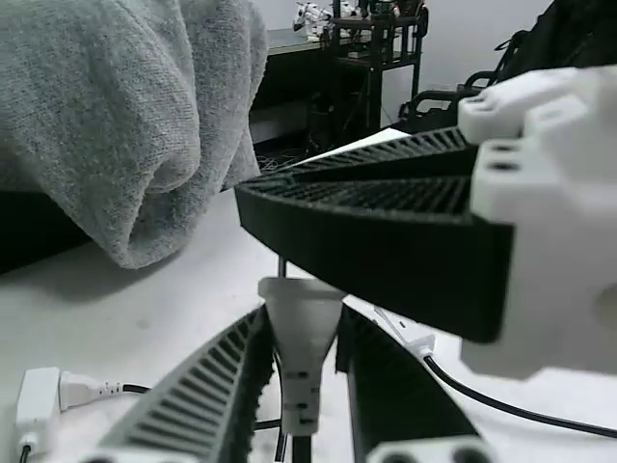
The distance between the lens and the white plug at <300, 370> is 12.3 centimeters.
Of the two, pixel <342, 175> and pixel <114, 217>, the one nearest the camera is pixel <342, 175>.
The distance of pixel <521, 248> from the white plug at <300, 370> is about 7.8 centimeters.
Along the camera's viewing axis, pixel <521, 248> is 6.3 centimeters out.
